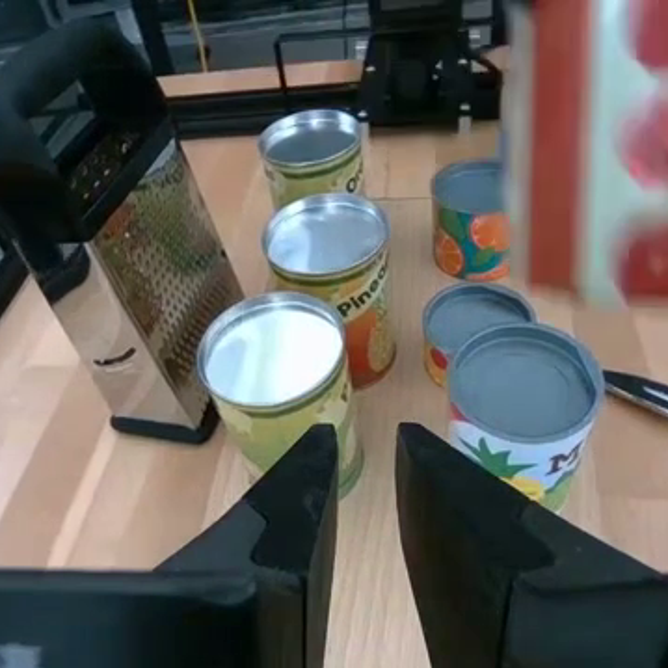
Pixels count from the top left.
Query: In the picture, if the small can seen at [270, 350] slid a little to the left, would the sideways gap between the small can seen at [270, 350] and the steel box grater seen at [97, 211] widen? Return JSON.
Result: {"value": "no"}
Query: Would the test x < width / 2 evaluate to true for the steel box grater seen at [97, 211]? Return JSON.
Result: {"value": "yes"}
